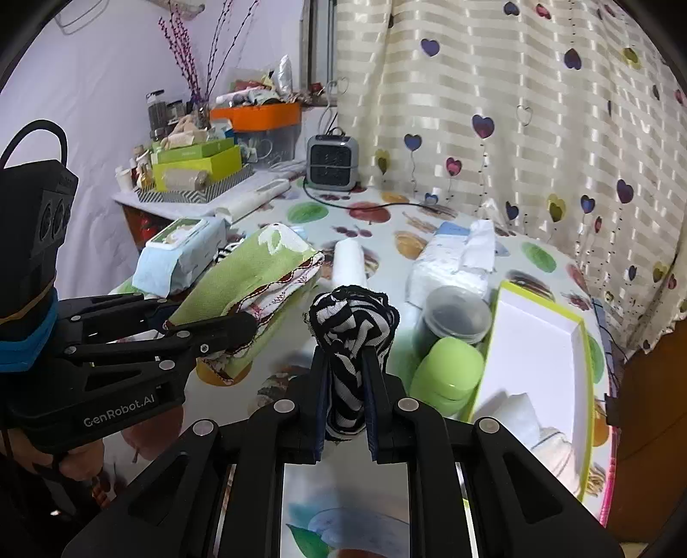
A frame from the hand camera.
Input: Give me the depth of the lime-rimmed white tray at <541, 343>.
Output: 26.5 centimeters.
Input: Does point <317, 317> sit beyond the 30 centimeters mark from the camera?
Output: No.
Input: how far is the green lidded jar at <451, 365> from the black-and-white striped sock at <352, 326> in real life
Output: 11.6 centimeters.
Input: Given the green lidded jar at <451, 365> and the black-and-white striped sock at <352, 326>, return the one farther from the camera.
Output: The green lidded jar.
Input: Quick sanity check: point <323, 166> more than 79 centimeters out from the camera?
Output: No.
Input: What is the true 3D distance from point <323, 166> to the lime-rimmed white tray at <541, 343>?
Output: 54.0 centimeters.
